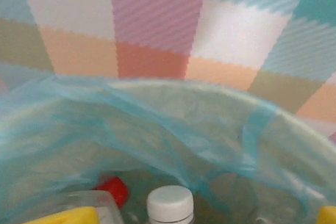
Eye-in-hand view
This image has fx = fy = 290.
Q1. Looking at the image, is the white-capped bottle at (171, 209) situated on the gripper's left or right?
A1. left

Q2. Using the camera on my hand, how far up or down is the teal liner at (195, 106) from where I point?
A2. Go 0.2 centimetres up.

Q3. What's the left-right separation from the fingertips to the teal liner at (195, 106)?
A3. From here, 0.6 centimetres to the left.

